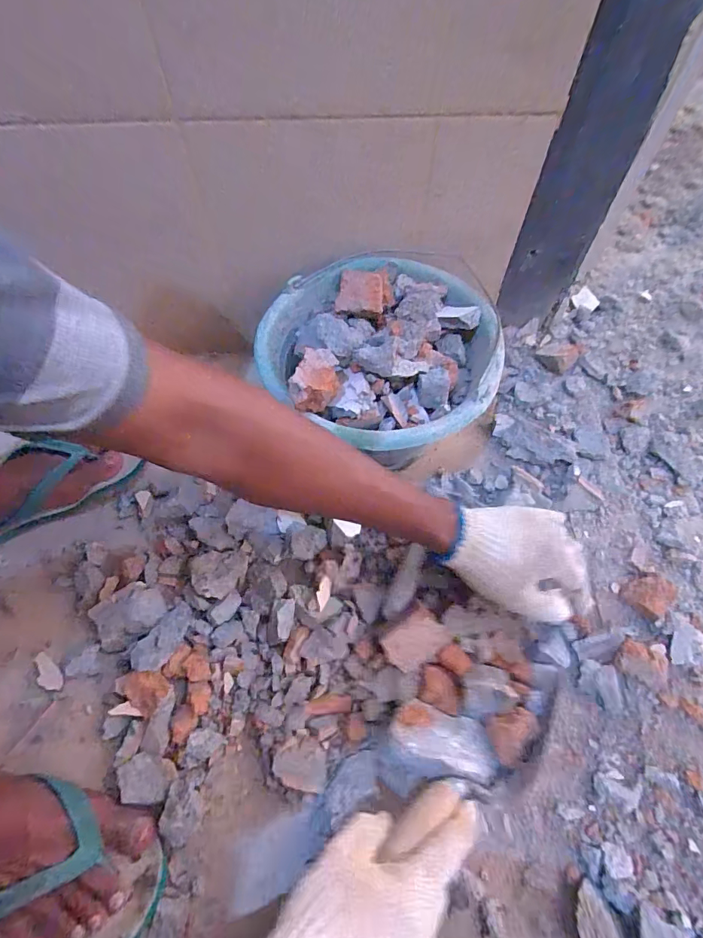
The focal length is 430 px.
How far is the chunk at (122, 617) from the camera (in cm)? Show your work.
Opposite edges: (97, 635), (164, 596)
Physical size ≈ 8.4 cm
Size in the image = √((164 - 97)² + (635 - 596)²) = 78 px
Depth = focal length × physical size / size in the image = 430 × 8.4 / 78 = 46.3 cm
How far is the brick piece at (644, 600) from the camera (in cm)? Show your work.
Opposite edges: (625, 582), (668, 614)
Physical size ≈ 5.7 cm
Size in the image = √((668 - 625)² + (614 - 582)²) = 54 px
Depth = focal length × physical size / size in the image = 430 × 5.7 / 54 = 45.4 cm
